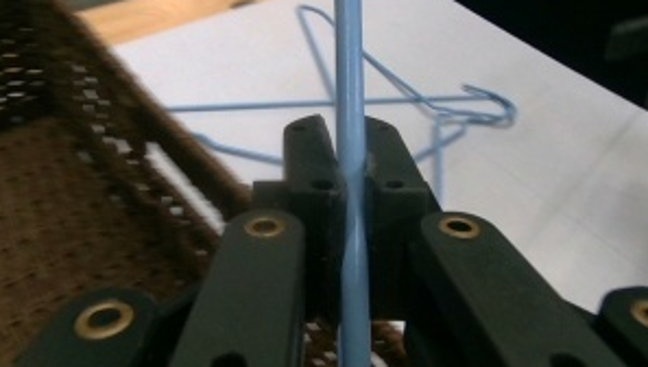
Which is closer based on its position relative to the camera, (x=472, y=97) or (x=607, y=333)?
(x=607, y=333)

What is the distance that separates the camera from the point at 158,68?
43.5cm

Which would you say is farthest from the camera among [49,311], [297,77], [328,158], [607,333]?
[297,77]

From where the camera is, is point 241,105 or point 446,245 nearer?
point 446,245

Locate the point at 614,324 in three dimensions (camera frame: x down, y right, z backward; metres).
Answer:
(0.018, 0.038, -0.062)

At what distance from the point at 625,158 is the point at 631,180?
32mm

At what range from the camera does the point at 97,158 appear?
12.96 inches

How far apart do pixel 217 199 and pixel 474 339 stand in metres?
0.184

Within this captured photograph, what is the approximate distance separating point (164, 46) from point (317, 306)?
42.9 cm

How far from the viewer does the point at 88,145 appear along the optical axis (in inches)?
13.10

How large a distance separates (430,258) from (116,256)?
0.887 feet

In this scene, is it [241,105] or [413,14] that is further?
[413,14]

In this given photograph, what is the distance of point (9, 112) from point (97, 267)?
158 mm

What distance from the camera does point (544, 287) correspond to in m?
0.067

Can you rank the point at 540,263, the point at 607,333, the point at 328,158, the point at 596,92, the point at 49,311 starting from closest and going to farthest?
the point at 607,333 → the point at 328,158 → the point at 49,311 → the point at 540,263 → the point at 596,92

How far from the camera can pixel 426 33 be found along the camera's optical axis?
1.929ft

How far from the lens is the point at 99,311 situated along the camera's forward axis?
63 mm

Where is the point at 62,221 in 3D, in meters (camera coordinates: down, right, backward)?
(0.025, -0.174, -0.305)

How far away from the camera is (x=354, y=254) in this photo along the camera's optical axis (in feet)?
0.300

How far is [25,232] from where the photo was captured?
29.4 centimetres

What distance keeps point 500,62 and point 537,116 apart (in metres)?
0.097

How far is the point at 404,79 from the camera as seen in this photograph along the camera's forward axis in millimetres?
513

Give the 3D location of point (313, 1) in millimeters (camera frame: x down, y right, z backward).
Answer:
(-223, -14, -587)
